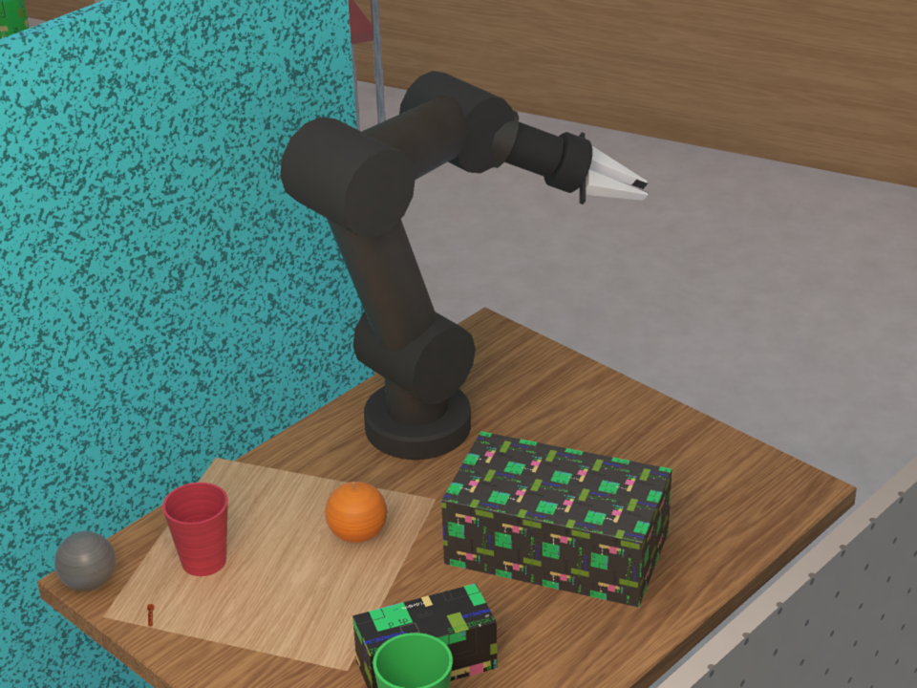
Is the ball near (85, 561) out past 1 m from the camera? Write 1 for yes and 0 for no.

1

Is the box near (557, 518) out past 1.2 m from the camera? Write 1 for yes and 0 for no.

1

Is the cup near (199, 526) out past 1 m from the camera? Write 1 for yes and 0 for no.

1

